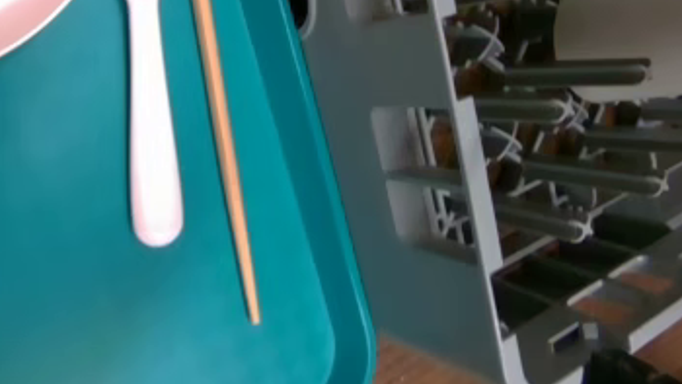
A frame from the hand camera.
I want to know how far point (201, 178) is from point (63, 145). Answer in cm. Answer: Around 6.2 centimeters, point to point.
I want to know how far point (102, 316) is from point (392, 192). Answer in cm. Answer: Around 13.5 centimeters, point to point.
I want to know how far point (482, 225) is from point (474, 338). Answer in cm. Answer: Around 5.5 centimeters, point to point.
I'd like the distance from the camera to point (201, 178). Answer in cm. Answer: 28.0 centimeters, roughly.
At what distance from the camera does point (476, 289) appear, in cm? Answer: The depth is 25.2 centimeters.
